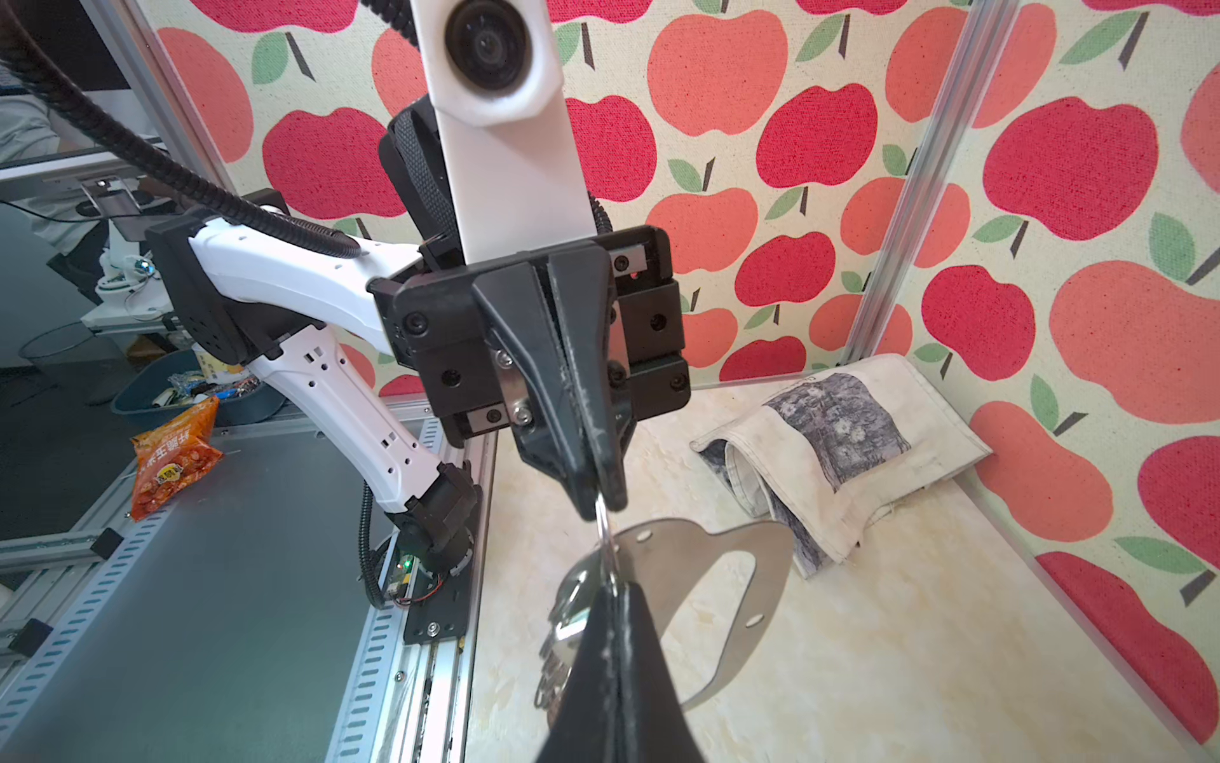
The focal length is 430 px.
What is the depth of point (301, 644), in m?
0.501
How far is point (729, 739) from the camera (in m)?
0.431
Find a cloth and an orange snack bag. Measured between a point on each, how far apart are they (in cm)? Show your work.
Cloth: at (858, 435), depth ≈ 62.6 cm
Orange snack bag: at (175, 454), depth ≈ 63.5 cm
Gap in the image plane ≈ 101.2 cm
Depth gap = 63.5 - 62.6 = 0.9 cm
Total distance = sqrt(gap in the image plane^2 + depth gap^2) = sqrt(101.2^2 + 0.9^2) = 101.2 cm
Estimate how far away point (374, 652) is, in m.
0.494
